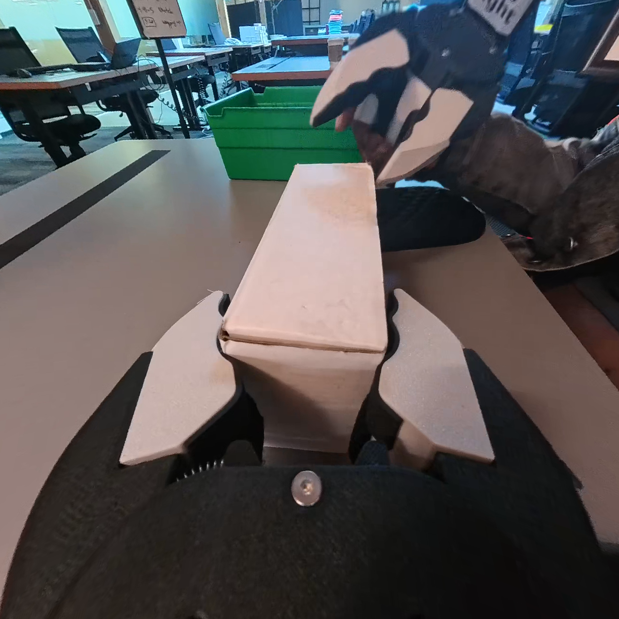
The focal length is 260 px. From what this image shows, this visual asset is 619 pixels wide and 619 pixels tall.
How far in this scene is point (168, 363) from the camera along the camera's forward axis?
0.082m

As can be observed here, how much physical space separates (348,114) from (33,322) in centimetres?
32.5

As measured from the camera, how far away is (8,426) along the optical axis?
16.9 cm

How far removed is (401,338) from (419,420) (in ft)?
0.108

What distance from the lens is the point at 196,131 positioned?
3.556 meters

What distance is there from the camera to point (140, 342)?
0.701 feet

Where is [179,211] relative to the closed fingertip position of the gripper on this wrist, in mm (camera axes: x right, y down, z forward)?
(-189, -132, 234)

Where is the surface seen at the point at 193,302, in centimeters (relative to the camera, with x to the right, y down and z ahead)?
(-10.9, -0.7, 24.5)

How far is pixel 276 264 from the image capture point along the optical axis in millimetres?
100

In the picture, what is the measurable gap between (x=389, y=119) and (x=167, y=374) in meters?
0.257

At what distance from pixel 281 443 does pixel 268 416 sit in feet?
0.119

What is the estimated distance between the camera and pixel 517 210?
12.52 inches

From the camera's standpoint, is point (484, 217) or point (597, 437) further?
point (484, 217)

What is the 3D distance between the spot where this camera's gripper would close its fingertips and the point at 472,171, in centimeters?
27.1

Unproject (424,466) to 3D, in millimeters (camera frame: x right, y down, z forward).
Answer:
(28, 38, 63)

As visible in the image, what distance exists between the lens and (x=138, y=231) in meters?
0.342

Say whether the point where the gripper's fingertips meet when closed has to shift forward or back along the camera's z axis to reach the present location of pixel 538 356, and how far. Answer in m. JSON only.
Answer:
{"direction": "forward", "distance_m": 0.048}

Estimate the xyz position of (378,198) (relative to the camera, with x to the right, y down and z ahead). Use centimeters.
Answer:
(9.0, -14.5, 33.8)

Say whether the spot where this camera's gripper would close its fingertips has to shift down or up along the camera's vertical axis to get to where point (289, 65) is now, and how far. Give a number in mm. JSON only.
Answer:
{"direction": "up", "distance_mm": 1510}

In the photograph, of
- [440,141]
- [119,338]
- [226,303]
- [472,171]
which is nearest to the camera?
[226,303]

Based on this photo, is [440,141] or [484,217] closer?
[440,141]

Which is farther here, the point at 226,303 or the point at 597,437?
the point at 597,437

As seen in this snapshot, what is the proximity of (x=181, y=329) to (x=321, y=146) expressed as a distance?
388 millimetres

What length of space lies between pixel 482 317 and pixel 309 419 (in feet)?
0.609

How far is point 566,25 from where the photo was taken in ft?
5.773

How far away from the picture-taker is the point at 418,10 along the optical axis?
7.30 inches

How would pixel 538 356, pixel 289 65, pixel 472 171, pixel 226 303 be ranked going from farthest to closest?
pixel 289 65
pixel 472 171
pixel 538 356
pixel 226 303
